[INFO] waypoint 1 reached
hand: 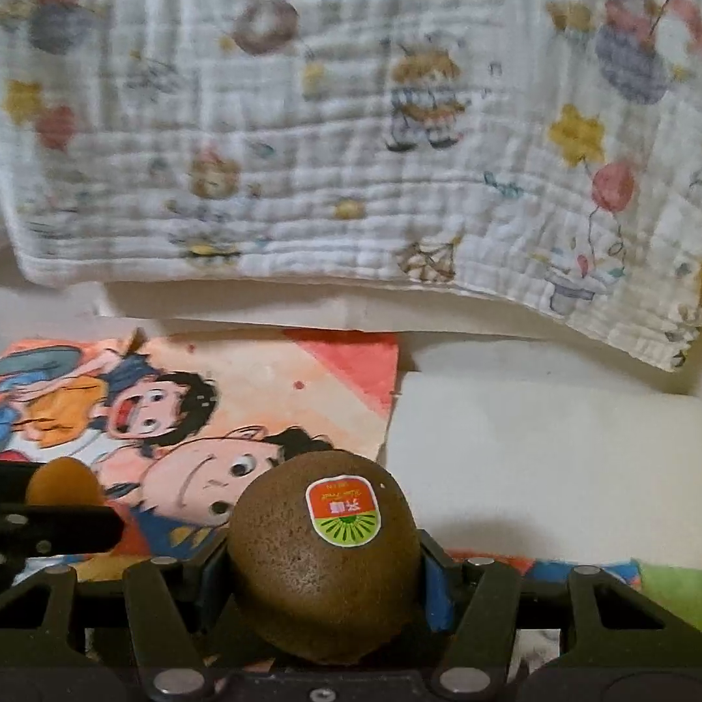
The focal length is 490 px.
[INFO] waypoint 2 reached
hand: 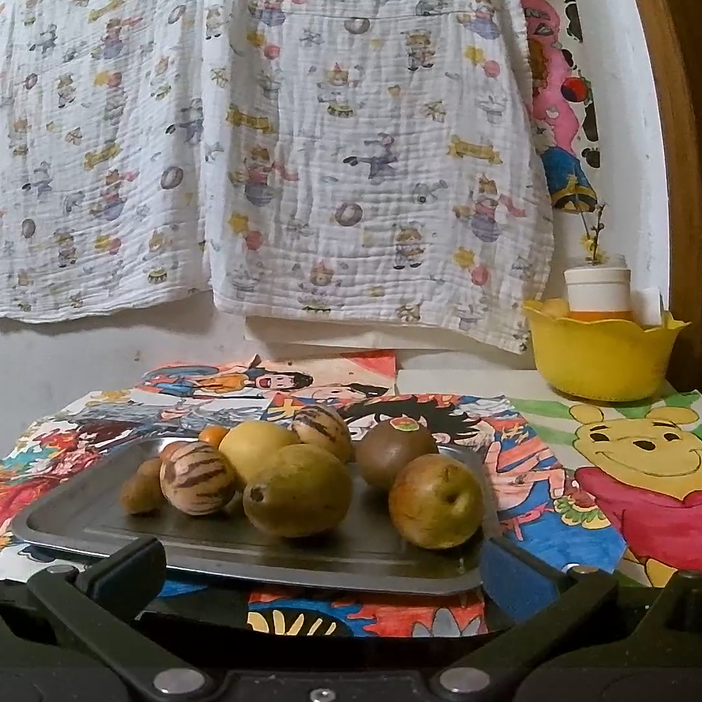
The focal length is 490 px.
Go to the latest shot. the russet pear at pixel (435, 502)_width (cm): 5
